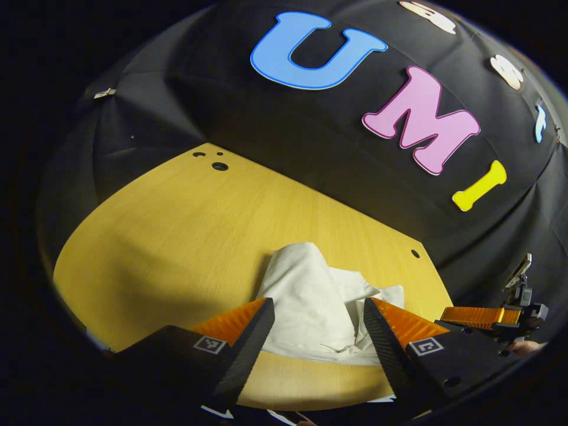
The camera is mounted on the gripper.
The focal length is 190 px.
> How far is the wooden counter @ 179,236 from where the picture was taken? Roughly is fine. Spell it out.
three hundred thirty-four millimetres
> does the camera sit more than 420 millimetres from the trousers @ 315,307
no
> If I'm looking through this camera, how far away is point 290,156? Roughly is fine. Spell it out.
five hundred seventy-five millimetres
